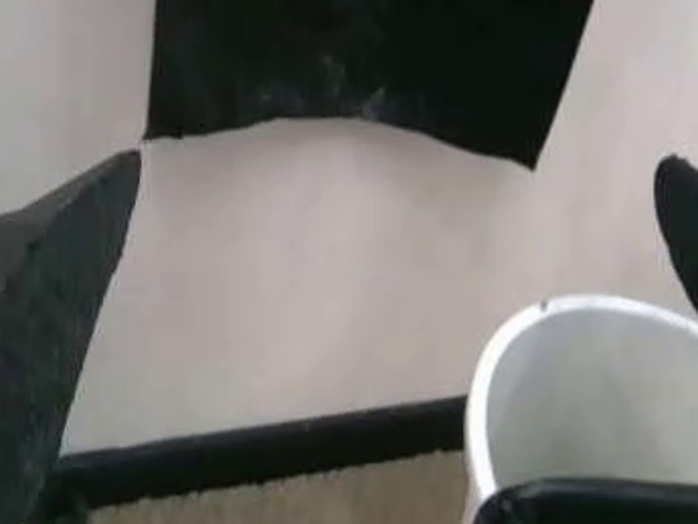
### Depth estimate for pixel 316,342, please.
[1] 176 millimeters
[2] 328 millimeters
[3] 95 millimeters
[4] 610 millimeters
4

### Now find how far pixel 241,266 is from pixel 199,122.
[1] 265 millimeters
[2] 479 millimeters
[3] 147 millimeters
3

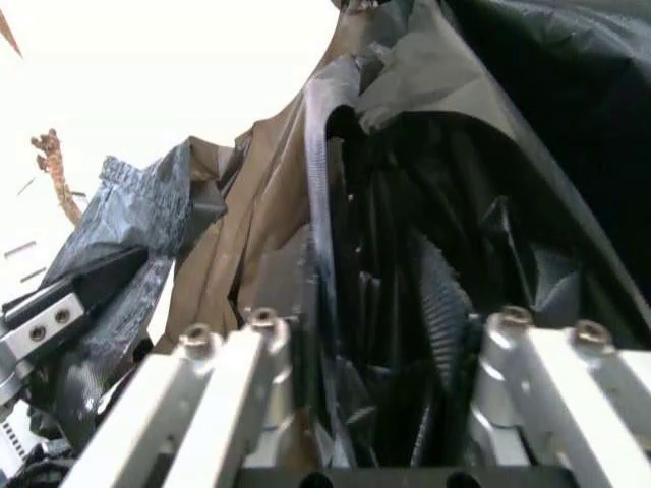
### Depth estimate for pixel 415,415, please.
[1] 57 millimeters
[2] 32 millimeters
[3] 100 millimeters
3

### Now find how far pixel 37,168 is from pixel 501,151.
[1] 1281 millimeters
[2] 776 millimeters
1

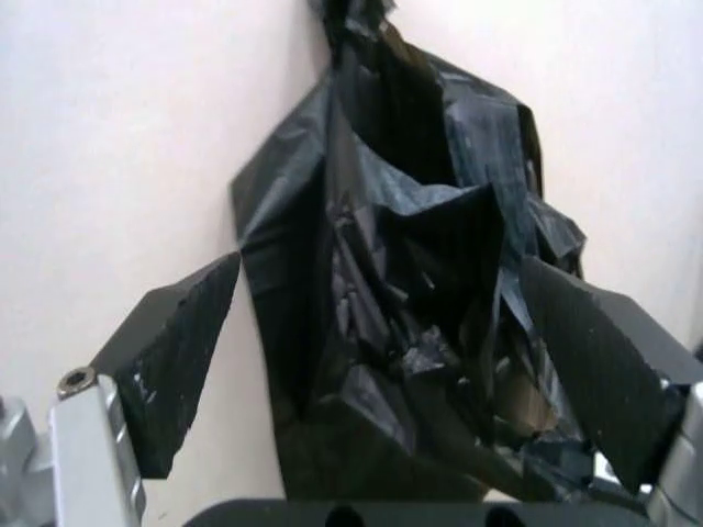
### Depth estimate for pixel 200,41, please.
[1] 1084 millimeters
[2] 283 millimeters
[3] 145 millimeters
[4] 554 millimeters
2

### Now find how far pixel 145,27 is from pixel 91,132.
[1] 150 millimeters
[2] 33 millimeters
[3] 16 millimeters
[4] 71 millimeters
4

